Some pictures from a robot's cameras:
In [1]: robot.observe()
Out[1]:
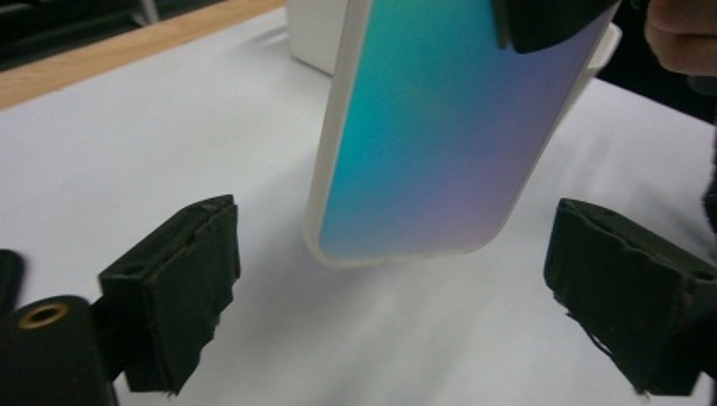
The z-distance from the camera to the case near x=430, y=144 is ten centimetres.
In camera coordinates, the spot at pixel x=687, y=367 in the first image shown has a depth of seven centimetres.
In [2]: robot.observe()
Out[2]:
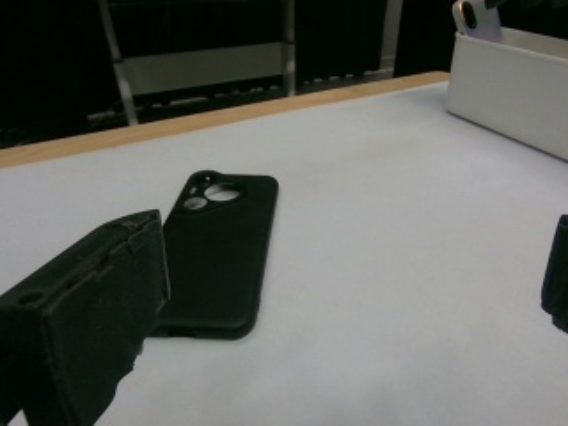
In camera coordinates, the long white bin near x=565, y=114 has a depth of thirty-five centimetres.
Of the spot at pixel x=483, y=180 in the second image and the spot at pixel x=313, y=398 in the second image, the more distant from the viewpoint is the spot at pixel x=483, y=180 in the second image.
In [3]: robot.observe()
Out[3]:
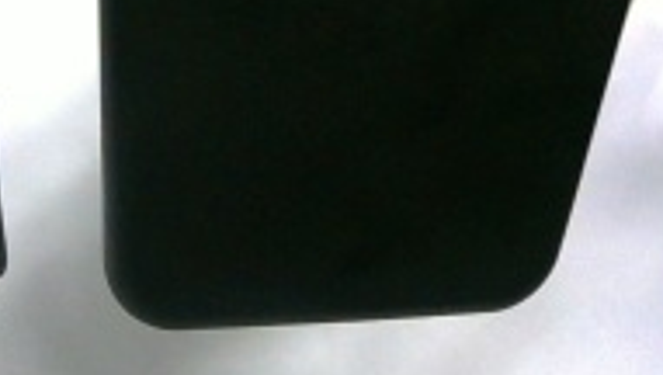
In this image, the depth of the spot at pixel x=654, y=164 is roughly thirty centimetres.
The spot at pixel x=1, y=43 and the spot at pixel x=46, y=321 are twelve centimetres apart.
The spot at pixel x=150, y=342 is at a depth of twenty-one centimetres.
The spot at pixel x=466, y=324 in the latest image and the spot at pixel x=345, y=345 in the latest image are four centimetres apart.
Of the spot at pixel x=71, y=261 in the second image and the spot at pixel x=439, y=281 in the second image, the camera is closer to the spot at pixel x=71, y=261 in the second image.
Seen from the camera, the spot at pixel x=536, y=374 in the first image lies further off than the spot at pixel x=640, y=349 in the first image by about thirteen centimetres.
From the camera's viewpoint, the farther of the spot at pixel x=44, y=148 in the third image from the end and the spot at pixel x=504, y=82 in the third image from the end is the spot at pixel x=44, y=148 in the third image from the end.
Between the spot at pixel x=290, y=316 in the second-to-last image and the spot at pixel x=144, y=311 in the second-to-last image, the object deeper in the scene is the spot at pixel x=290, y=316 in the second-to-last image.
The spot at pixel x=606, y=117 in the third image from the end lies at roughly thirty-seven centimetres from the camera.
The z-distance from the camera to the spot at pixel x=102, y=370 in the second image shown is seven centimetres.
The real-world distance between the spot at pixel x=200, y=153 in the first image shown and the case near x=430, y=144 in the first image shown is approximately twenty-three centimetres.
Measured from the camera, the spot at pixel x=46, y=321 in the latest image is twenty-one centimetres away.
